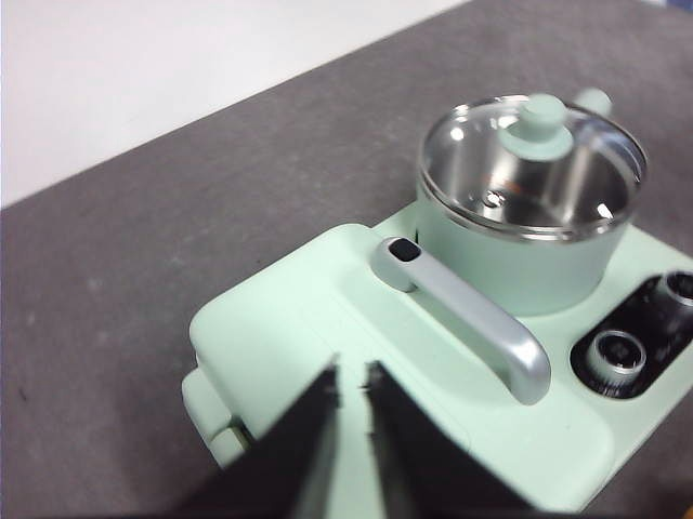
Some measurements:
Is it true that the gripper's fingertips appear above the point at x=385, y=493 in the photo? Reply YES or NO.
YES

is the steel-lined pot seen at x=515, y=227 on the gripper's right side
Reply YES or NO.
YES

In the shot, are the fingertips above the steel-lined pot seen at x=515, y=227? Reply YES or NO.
NO

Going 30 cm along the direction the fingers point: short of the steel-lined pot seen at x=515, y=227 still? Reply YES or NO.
NO

